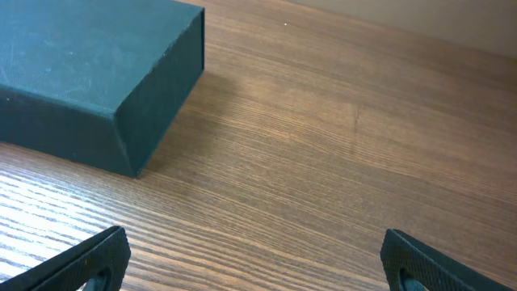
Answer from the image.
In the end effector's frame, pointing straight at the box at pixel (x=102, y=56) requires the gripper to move up.
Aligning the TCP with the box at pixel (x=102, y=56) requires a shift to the left.
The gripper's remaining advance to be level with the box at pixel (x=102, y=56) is 0.148 metres.
